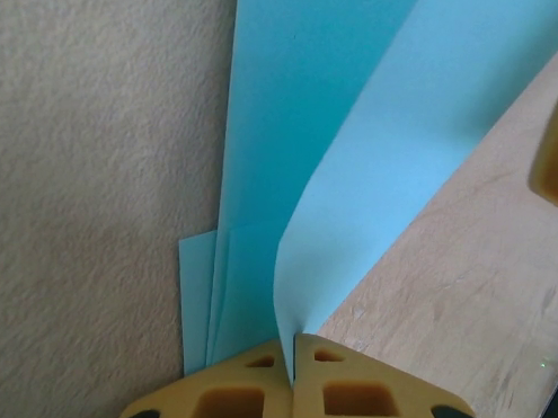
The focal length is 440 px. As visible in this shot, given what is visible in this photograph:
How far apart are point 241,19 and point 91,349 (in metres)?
0.054

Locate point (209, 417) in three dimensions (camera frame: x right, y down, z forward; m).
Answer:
(-0.011, 0.034, 0.072)

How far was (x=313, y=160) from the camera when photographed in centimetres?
8.7

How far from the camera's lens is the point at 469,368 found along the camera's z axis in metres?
0.184

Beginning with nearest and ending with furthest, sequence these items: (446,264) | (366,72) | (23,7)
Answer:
(23,7)
(366,72)
(446,264)

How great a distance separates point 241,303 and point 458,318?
0.362 ft

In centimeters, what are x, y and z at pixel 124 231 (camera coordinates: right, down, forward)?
(-2.2, 0.3, 6.4)

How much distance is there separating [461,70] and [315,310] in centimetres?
7.6

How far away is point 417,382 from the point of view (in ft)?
0.232

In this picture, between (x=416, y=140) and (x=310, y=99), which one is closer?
(x=310, y=99)

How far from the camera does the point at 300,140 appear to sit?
0.270 ft

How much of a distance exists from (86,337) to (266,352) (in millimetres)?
33

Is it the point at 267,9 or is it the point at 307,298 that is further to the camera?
the point at 307,298

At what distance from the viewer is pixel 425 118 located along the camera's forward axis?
111mm

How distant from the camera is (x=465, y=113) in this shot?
0.124m

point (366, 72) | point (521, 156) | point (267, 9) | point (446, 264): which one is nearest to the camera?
point (267, 9)

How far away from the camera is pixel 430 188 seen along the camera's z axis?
0.122 m

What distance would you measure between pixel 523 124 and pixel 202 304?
5.55 inches

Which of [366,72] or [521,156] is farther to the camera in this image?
[521,156]

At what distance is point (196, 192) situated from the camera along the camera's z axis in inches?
2.78

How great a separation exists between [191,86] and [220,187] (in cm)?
1.7

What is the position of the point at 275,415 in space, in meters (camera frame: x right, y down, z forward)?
(0.000, 0.029, 0.063)

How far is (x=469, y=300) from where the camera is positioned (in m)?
0.164
